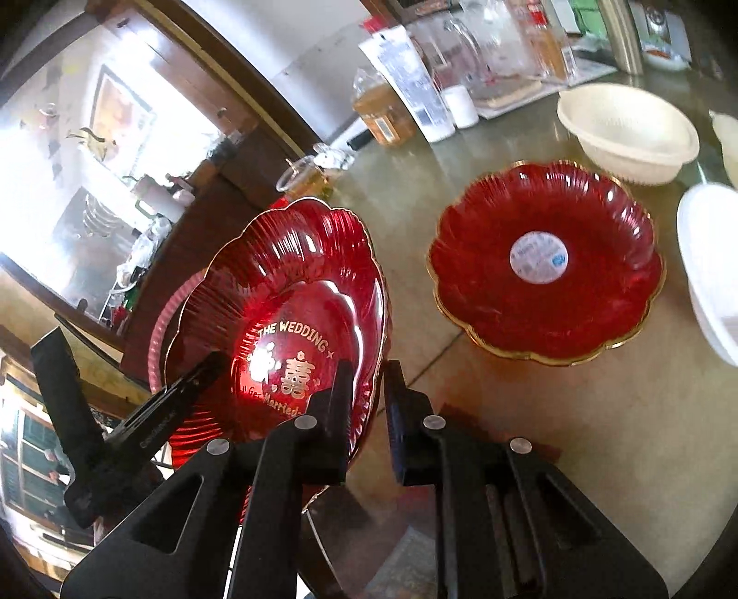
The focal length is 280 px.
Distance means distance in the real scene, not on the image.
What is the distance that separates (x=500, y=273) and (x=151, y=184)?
1190 mm

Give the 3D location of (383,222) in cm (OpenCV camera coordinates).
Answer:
(2.1, -9.2, 32.1)

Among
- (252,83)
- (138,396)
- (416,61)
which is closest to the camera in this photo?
(416,61)

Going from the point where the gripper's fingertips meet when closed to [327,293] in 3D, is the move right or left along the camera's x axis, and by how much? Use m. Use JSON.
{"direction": "left", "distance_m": 0.026}

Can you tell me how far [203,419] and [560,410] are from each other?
24.5cm

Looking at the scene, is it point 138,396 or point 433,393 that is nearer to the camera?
point 433,393

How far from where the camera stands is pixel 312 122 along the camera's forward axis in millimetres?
1572

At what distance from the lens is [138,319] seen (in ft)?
2.466

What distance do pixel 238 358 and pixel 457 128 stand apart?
14.74 inches

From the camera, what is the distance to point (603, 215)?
136 millimetres

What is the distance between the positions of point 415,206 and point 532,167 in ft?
0.496

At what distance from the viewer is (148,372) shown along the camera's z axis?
741 millimetres

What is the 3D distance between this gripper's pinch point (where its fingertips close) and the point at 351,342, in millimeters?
36

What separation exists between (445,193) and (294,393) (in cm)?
25.0

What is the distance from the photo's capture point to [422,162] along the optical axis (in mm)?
335

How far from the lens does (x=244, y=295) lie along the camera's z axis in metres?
0.208

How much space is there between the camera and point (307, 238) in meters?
0.184

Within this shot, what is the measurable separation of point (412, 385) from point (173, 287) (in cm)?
98.3

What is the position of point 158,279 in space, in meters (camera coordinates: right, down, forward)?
(-0.738, -0.077, 0.817)

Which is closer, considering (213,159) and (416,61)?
(416,61)

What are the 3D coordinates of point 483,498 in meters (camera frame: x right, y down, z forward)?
(0.027, 0.045, 0.050)

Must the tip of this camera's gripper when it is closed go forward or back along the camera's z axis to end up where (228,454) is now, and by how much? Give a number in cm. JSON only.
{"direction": "back", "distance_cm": 6.5}

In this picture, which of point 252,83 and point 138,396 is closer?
point 138,396

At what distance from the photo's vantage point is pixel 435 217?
0.280m

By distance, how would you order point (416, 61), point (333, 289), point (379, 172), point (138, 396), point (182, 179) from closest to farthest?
point (333, 289) < point (416, 61) < point (379, 172) < point (138, 396) < point (182, 179)

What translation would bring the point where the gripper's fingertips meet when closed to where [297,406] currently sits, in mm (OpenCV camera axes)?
(-43, 28, 34)

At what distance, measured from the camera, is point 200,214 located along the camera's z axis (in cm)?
95.4
